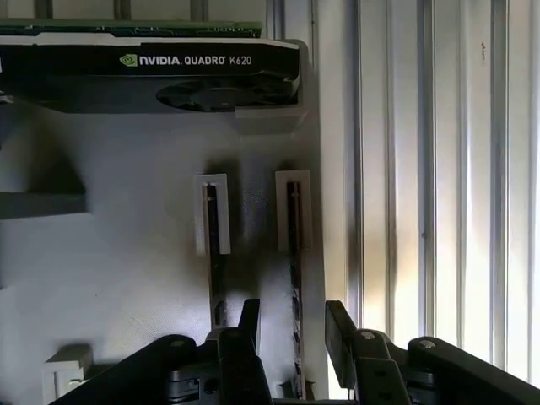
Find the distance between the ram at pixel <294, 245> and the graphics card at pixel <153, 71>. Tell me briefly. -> Around 9 cm.
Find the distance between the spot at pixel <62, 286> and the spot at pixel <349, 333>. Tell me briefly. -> Around 14 cm.
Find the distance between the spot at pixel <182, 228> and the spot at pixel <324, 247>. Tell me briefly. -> Around 7 cm.
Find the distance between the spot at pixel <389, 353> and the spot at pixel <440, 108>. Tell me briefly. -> Around 13 cm.
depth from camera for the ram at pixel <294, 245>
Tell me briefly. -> About 15 cm.
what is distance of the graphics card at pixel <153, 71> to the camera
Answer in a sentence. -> I'd estimate 9 cm.
